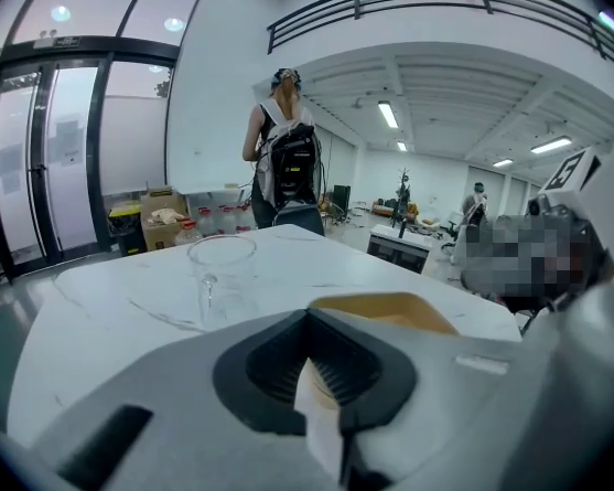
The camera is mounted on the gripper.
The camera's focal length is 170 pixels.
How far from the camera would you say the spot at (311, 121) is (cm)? 82.7 centimeters
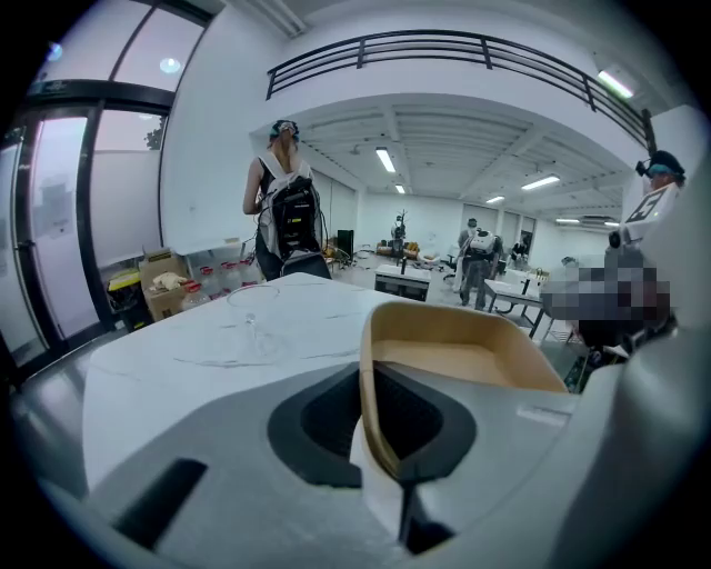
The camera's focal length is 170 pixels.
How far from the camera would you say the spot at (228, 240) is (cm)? 166.6 centimeters
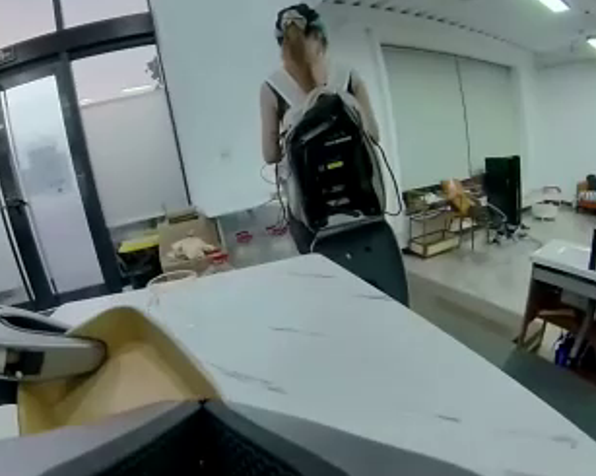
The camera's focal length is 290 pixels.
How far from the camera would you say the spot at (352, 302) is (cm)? 50.1 centimeters
